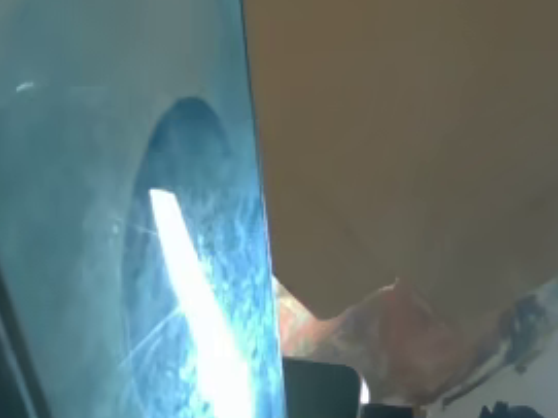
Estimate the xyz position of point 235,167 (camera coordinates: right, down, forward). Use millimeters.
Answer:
(-6, -6, 98)

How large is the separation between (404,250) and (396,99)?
0.232 meters

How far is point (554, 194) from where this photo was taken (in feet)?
2.975

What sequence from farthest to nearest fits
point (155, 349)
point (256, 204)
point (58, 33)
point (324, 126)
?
1. point (324, 126)
2. point (256, 204)
3. point (155, 349)
4. point (58, 33)

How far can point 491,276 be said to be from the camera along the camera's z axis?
38.56 inches

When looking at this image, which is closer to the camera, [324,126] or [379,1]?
[379,1]

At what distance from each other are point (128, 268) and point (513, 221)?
938mm

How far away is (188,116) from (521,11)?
82.9 centimetres

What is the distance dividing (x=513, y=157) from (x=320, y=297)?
367 millimetres

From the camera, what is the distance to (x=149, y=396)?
0.240 ft

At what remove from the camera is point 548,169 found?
35.14 inches

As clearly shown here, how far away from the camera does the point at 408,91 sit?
88.7 cm

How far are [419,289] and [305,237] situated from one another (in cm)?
19.0

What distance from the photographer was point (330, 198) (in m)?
0.981

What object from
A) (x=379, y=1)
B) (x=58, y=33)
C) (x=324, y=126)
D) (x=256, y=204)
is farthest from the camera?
(x=324, y=126)

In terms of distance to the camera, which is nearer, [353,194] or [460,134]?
[460,134]

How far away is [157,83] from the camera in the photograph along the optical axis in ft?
0.227

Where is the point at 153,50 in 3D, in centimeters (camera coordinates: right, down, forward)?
(-1.3, -1.6, 6.7)

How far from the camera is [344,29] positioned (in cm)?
86.8

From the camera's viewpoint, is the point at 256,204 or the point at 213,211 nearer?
the point at 213,211

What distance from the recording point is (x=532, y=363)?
2.653 metres

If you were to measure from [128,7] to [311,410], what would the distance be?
183 mm

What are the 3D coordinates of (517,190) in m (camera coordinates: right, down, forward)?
(0.334, -0.026, 0.915)
